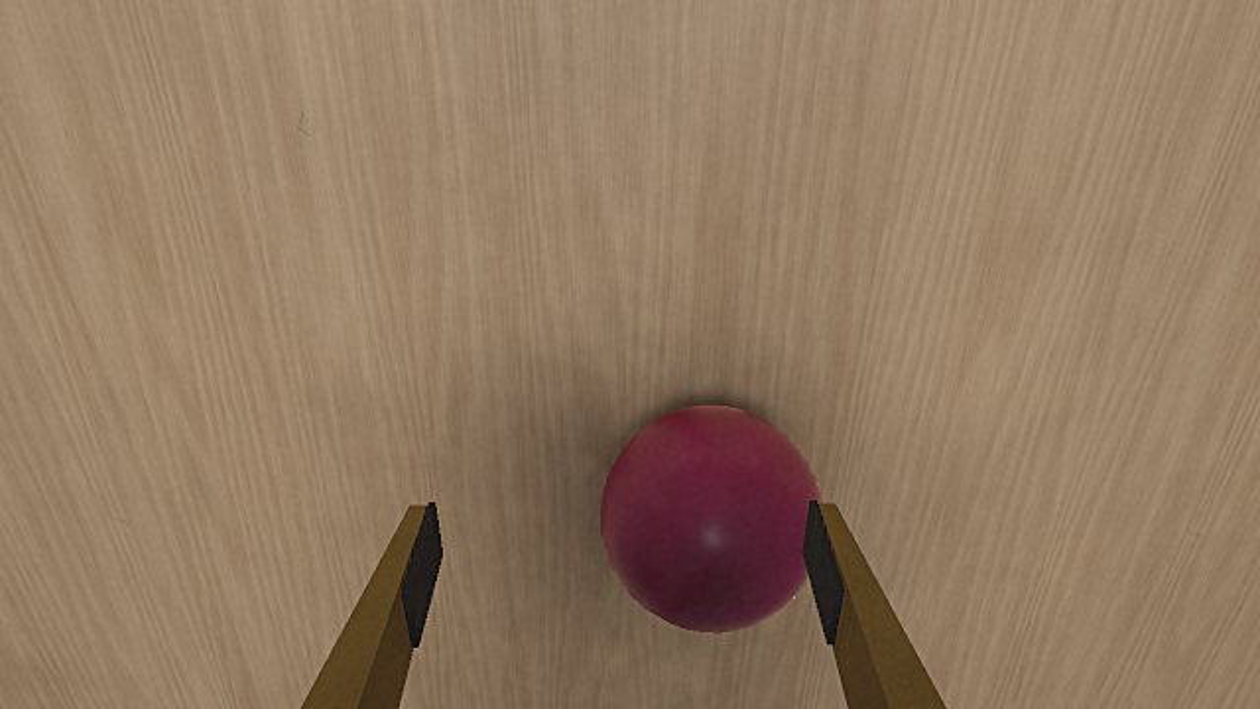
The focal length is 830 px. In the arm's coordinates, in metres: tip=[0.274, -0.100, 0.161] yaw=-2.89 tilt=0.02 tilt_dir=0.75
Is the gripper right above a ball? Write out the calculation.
Ball: pixel (709, 518)
Where the gripper would land: (627, 284)
Offset right in the picture ≈ 0.022 m
Offset up in the picture ≈ -0.040 m
Picture right, in the arm's axes = (cos(yaw), sin(yaw)) = (cos(-2.89), sin(-2.89)) = (-0.969, -0.249)
Picture up, in the arm's axes = (-sin(yaw), cos(yaw)) = (0.249, -0.969)
Move = offset right * picture right + offset up * picture up = 0.022 * (-0.969, -0.249) + (-0.040) * (0.249, -0.969) = (-0.031, 0.033) m
Goal = tip + move = (0.274, -0.100) + (-0.031, 0.033) = (0.243, -0.067) m
Distance to move = sqrt((-0.031)^2 + 0.033^2) = 0.045 m
Lined up (within 0.02 m)? 0.045 >= 0.02, so no
